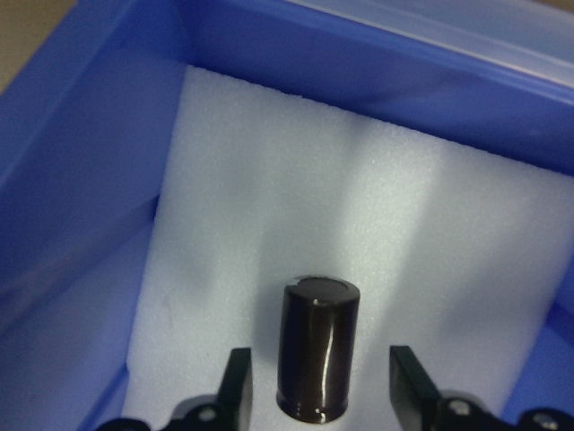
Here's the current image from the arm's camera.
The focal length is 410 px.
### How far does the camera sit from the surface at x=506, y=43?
It's about 12 centimetres away.

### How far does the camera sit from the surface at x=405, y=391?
It's about 13 centimetres away.

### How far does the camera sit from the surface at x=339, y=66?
It's about 15 centimetres away.

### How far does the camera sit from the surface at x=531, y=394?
It's about 20 centimetres away.

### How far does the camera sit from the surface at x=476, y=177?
It's about 19 centimetres away.

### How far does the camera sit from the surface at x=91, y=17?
It's about 10 centimetres away.

